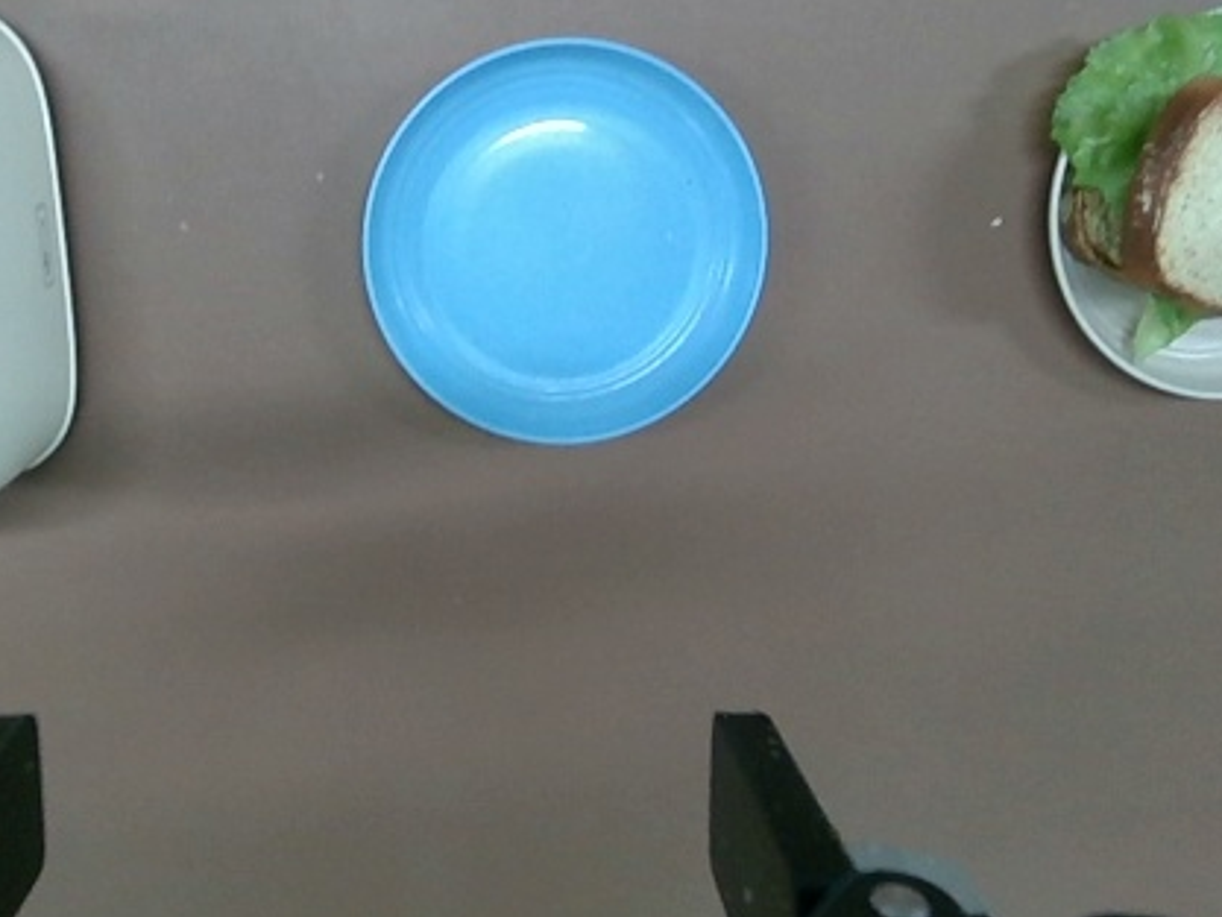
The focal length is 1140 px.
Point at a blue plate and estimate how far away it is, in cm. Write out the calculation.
Location: (564, 215)
Endpoints: (364, 241), (766, 241)
Apparent size = 766 - 364 = 402 px
Real size ≈ 19.9 cm
Distance = focal length * real size / apparent size = 1140 * 19.9 / 402 = 56.4 cm
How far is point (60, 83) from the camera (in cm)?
55.8
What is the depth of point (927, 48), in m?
0.574
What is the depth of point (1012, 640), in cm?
62.2
